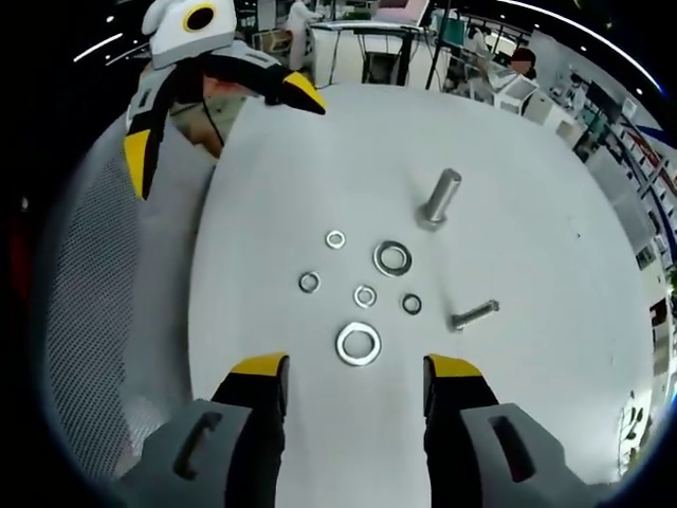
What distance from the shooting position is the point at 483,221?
0.228 meters

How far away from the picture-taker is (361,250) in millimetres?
203

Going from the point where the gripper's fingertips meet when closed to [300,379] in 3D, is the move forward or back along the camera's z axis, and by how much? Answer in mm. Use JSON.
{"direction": "forward", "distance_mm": 24}

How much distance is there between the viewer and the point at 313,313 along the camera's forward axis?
0.573 feet

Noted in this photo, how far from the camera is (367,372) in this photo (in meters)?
0.155

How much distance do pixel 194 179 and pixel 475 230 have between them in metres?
0.345

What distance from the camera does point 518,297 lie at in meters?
0.185

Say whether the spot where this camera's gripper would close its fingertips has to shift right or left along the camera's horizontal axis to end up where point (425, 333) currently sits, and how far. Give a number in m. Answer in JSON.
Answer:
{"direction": "right", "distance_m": 0.061}

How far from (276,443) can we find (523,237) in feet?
1.039

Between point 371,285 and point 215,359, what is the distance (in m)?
0.149

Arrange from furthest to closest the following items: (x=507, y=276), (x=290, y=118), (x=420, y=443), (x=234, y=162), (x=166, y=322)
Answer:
(x=290, y=118) → (x=234, y=162) → (x=507, y=276) → (x=166, y=322) → (x=420, y=443)

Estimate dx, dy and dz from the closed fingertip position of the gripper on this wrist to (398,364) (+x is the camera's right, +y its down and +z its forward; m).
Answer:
(0.036, 0.020, 0.032)

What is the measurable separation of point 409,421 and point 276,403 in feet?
0.401

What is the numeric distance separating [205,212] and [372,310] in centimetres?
21.2

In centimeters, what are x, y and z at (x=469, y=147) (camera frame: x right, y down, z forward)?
(20.6, -18.7, 30.4)

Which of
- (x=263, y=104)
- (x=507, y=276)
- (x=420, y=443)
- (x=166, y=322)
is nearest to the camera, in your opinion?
(x=420, y=443)

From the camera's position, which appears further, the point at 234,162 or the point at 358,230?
the point at 234,162

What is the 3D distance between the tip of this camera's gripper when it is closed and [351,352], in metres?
0.037

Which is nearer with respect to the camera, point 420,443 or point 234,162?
point 420,443

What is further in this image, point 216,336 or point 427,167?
point 427,167

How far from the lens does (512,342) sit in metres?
0.163

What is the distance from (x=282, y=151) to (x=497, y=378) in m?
0.358

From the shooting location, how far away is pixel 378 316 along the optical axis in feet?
0.575

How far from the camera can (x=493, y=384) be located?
14.6 centimetres

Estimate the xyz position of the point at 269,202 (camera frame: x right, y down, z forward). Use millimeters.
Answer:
(-83, -60, 226)

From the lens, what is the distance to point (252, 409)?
0.204ft

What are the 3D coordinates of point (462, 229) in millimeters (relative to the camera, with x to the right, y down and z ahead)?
(126, -32, 220)
